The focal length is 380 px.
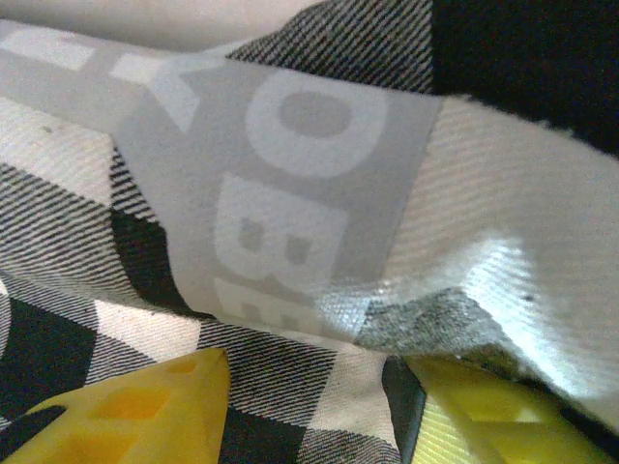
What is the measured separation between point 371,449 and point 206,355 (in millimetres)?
53

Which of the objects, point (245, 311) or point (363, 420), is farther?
point (363, 420)

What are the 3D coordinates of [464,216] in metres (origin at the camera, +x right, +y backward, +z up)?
(0.019, -0.046, 0.002)

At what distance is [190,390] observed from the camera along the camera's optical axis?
69mm

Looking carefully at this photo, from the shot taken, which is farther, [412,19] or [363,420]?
[363,420]

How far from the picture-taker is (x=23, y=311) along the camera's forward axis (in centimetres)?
11.8

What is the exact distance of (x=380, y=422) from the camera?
101mm

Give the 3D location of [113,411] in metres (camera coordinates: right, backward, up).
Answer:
(-0.035, -0.068, -0.032)

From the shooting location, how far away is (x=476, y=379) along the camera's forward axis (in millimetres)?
73

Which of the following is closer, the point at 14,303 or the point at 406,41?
the point at 406,41

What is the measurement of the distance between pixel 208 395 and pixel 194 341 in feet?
0.097

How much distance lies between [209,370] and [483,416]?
53mm

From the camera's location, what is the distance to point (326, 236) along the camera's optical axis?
0.164ft

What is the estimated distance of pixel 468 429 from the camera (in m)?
0.057

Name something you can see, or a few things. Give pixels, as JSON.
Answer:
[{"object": "grey lettered band", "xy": [280, 184]}]

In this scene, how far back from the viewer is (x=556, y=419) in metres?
0.060

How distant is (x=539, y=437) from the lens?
0.058 m

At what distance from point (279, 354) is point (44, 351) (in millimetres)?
77
